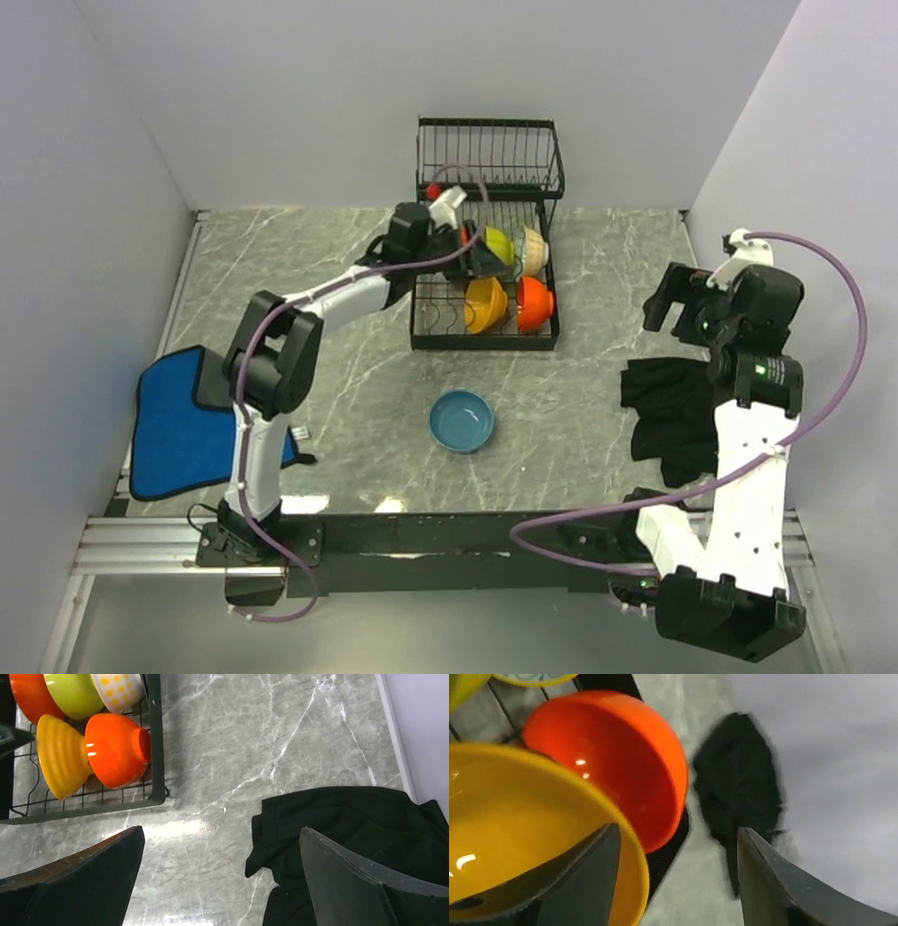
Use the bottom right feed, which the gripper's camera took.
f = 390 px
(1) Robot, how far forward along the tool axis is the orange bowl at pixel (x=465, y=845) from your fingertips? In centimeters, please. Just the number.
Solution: 1.8
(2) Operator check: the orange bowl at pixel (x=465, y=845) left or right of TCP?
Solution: left
